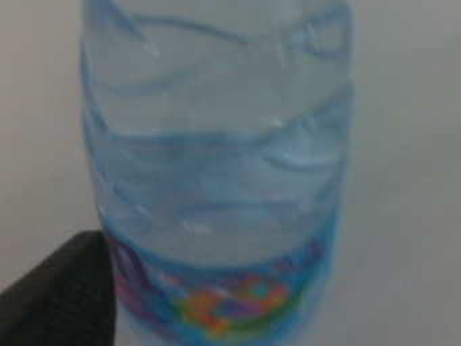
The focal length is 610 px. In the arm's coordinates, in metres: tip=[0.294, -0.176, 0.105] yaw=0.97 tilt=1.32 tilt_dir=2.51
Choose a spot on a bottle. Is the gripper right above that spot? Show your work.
Bottle: pixel (216, 46)
Going straight down, the gripper lands: below the picture
Offset right in the picture ≈ -0.030 m
Offset up in the picture ≈ 0.199 m
Picture right, in the arm's axes = (cos(yaw), sin(yaw)) = (cos(0.97), sin(0.97)) = (0.565, 0.825)
Picture up, in the arm's axes = (-sin(yaw), cos(yaw)) = (-0.825, 0.565)
Move = offset right * picture right + offset up * picture up = -0.030 * (0.565, 0.825) + 0.199 * (-0.825, 0.565) = (-0.181, 0.088) m
Target = tip + move = (0.294, -0.176) + (-0.181, 0.088) = (0.113, -0.088) m
Length of the move = sqrt((-0.181)^2 + 0.088^2) = 0.201 m
Lined up (within 0.02 m)? 0.201 >= 0.02, so no
